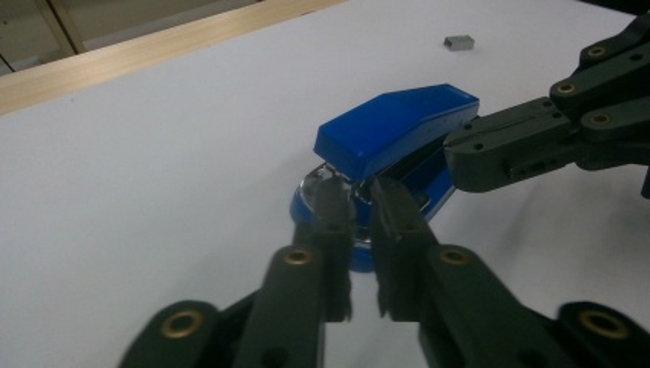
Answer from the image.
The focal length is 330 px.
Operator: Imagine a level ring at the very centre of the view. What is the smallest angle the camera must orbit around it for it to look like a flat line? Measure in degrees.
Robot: 48°
